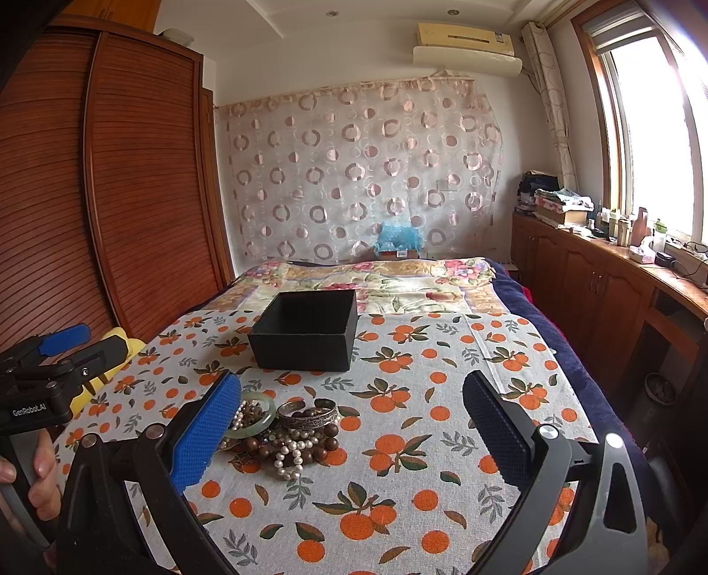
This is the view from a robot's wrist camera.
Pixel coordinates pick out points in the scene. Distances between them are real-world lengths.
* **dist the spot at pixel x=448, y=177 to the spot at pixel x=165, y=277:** 1.99 m
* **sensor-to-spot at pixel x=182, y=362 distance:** 0.37 m
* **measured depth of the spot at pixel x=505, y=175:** 1.79 m
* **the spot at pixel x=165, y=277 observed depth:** 0.99 m
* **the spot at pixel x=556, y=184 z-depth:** 1.49 m
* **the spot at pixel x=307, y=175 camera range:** 2.01 m
